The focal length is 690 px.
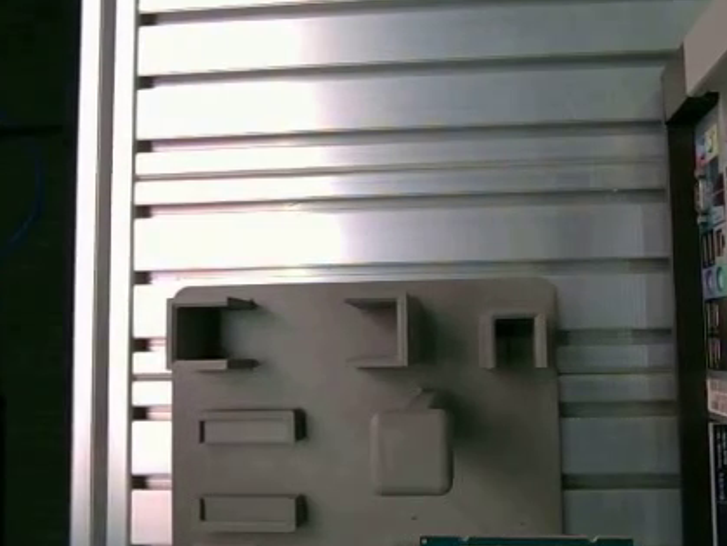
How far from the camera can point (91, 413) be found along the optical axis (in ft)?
1.358

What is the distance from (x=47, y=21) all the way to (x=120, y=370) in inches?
47.39

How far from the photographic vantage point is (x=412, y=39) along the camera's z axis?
406 millimetres

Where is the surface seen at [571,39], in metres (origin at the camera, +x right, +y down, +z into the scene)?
(0.120, -0.136, 0.391)

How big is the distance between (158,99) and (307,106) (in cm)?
9.2

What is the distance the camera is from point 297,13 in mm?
420

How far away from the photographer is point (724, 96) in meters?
0.314

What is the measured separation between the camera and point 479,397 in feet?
1.226

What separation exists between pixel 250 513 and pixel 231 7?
0.298 meters

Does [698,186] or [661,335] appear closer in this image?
[698,186]

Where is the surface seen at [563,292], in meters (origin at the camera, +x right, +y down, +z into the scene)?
(0.112, 0.011, 0.378)

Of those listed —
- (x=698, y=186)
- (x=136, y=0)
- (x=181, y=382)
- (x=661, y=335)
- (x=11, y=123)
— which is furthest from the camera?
(x=11, y=123)

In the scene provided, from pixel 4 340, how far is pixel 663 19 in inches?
51.20

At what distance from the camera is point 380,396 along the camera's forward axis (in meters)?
0.382

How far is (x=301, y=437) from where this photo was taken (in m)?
0.383

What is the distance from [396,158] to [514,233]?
0.081 meters

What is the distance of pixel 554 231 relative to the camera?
0.382 m

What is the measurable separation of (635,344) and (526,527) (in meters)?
0.118

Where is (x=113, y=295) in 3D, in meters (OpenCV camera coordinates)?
(-0.147, 0.014, 0.418)

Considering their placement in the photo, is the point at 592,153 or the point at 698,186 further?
the point at 592,153

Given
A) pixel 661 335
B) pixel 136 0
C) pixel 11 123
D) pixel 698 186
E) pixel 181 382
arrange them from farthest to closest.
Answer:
pixel 11 123 → pixel 136 0 → pixel 181 382 → pixel 661 335 → pixel 698 186

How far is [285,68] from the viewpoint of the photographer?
1.371ft

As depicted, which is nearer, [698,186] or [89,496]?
[698,186]
